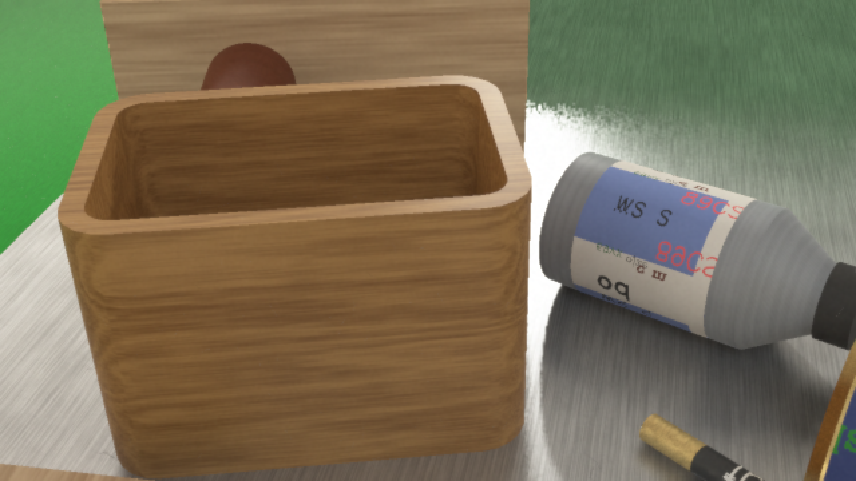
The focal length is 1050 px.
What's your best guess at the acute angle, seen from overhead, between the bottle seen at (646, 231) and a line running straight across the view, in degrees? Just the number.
36
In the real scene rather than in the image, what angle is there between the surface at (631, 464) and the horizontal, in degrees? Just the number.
0
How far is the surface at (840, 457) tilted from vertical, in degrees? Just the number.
32
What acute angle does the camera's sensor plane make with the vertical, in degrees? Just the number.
32
